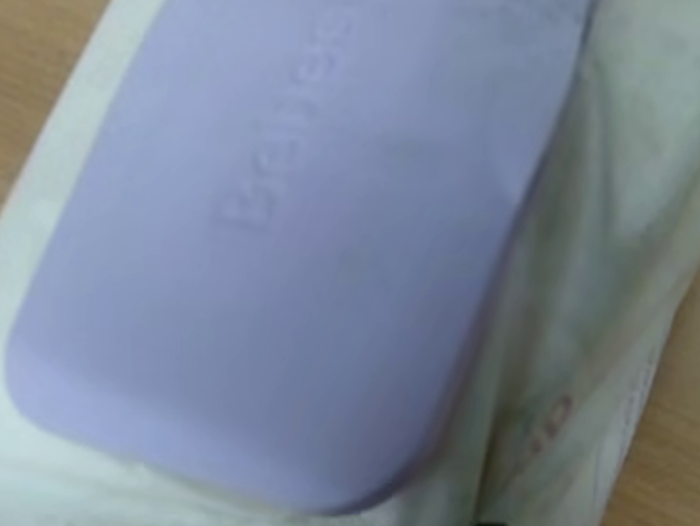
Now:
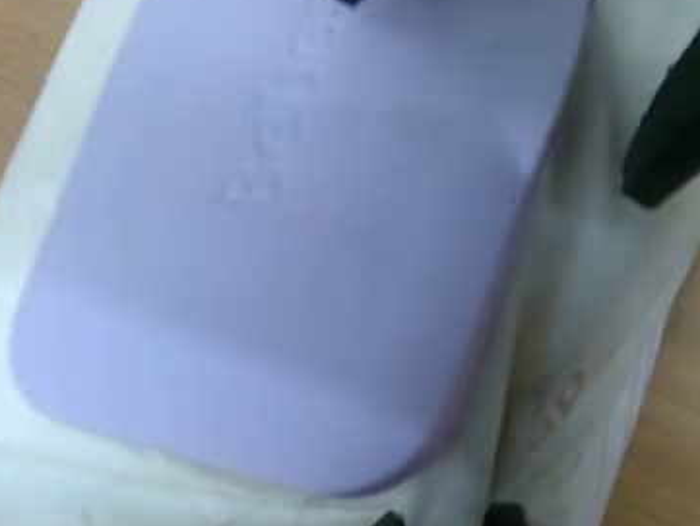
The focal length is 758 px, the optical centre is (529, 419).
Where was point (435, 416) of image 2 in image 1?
moved
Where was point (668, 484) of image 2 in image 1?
[680, 503]
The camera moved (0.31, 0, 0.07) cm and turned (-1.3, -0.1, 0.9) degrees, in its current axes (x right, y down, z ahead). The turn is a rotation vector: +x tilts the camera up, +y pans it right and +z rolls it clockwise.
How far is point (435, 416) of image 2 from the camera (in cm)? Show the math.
Match in image 1: it moved, so can't triangulate
Estimated depth ≈ 9.3 cm
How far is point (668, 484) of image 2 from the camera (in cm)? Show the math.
Match in image 1: (680, 503)
Lens distortion: small
With the camera's turn undone = (680, 503) rotated by (1.3, 0.1, -0.9) degrees = (682, 483)
Disparity in x = 682 - 668 = 14 px
Pixels from centre = 682 - 529 = 153 px
Depth = (focal length × move right - pixels from centre × move ahead) / disparity = (758 × 0.31 - 153 × 0.07) / 14 = (234.98 - 10.71) / 14 = 224.27 / 14 = 16.0 cm
